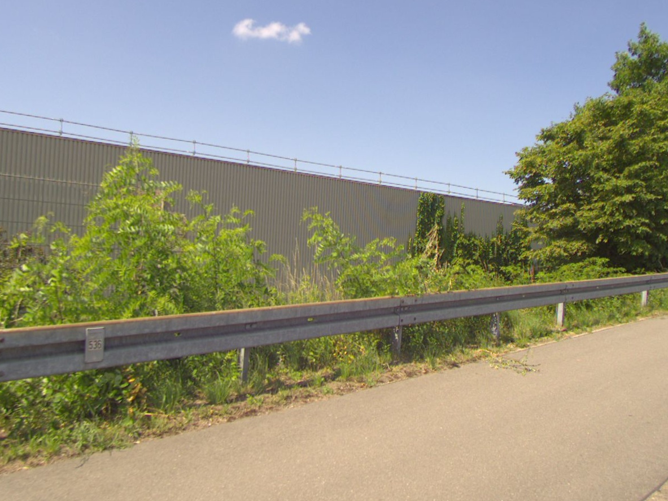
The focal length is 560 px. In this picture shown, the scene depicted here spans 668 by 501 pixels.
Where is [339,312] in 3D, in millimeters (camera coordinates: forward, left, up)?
(5306, -44, -564)

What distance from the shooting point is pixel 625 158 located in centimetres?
1911

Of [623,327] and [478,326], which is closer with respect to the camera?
[478,326]

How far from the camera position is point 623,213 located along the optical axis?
1721 centimetres

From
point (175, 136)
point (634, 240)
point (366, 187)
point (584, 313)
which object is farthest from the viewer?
point (366, 187)

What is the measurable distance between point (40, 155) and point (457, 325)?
21.4 metres

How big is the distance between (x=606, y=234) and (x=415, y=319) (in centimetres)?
1410

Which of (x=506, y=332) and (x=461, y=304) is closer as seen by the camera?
(x=461, y=304)

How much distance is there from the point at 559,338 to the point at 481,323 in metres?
1.15

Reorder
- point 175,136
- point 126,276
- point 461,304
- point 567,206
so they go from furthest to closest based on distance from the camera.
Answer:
point 175,136
point 567,206
point 461,304
point 126,276

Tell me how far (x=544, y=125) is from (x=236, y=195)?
49.3 ft

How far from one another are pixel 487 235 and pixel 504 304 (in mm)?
34460

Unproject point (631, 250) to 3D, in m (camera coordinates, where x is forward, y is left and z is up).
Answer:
(21.23, -10.88, 0.00)

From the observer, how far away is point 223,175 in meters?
28.0

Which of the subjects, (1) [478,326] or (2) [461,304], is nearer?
(2) [461,304]

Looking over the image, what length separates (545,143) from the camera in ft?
70.1

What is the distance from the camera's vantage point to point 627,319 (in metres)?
9.91

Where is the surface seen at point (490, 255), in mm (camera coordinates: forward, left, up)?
(40776, -11130, -324)

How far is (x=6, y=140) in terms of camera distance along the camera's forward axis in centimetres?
2205

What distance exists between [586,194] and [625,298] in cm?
980

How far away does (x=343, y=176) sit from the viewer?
1277 inches

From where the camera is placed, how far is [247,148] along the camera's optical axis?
1140 inches

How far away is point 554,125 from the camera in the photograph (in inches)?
793
